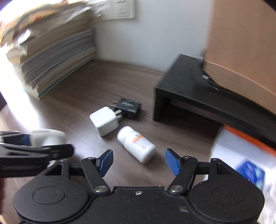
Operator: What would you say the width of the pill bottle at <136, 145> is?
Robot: Maybe 1.2 inches.
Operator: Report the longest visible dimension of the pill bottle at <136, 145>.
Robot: It's about 2.5 inches long.
